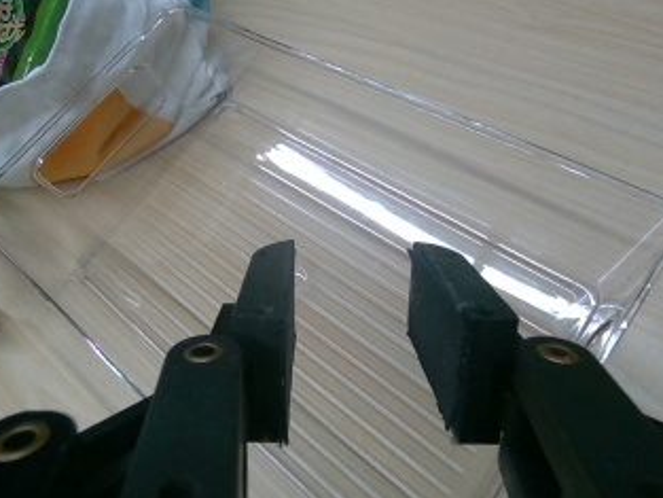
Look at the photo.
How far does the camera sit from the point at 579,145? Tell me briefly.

That's 252 millimetres.

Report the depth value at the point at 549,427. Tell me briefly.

Around 59 millimetres.

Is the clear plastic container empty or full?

Empty

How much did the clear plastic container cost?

I can't tell its price from the photo.

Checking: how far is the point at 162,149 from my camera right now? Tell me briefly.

I'd estimate 310 millimetres.

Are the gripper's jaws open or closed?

The gripper's jaws are open.

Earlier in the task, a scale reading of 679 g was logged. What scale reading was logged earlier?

679 g

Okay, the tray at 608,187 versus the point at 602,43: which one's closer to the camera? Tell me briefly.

The tray at 608,187 is closest.

